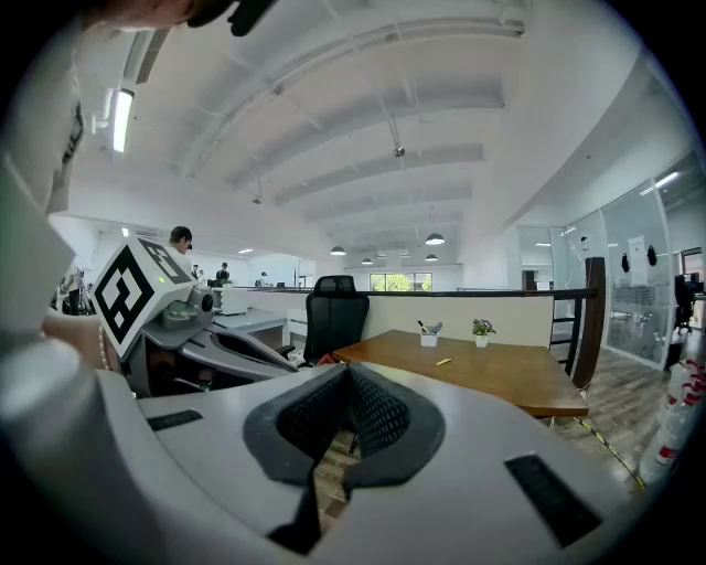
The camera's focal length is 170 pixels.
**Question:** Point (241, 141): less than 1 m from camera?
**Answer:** No.

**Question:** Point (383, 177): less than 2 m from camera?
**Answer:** No.

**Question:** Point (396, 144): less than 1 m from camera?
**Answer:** No.

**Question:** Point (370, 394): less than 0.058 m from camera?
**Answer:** No.

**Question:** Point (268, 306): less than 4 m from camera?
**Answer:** Yes.

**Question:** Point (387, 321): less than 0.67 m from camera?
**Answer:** No.

